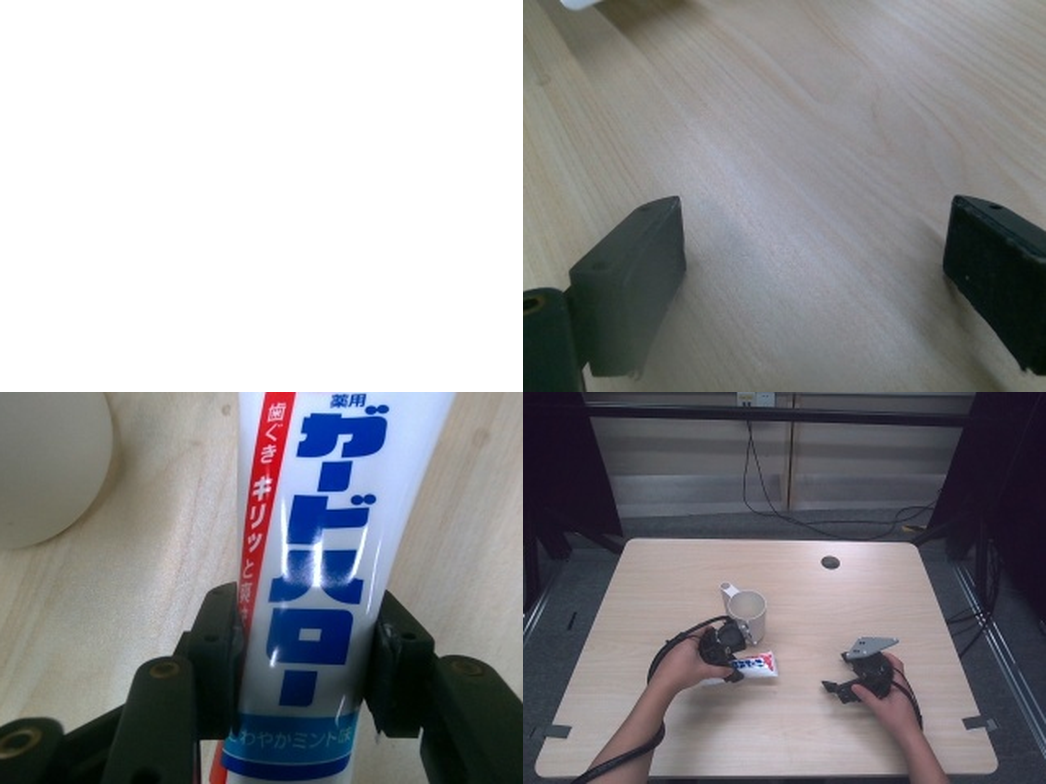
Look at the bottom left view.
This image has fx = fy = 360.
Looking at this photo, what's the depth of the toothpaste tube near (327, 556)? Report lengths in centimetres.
7.5 cm.
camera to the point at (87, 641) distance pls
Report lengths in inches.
4.7 in.
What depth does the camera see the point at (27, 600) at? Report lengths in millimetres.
118 mm.
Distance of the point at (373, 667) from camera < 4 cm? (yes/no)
No.
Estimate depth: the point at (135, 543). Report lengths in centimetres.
11.8 cm.
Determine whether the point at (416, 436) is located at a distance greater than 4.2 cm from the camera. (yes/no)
Yes.
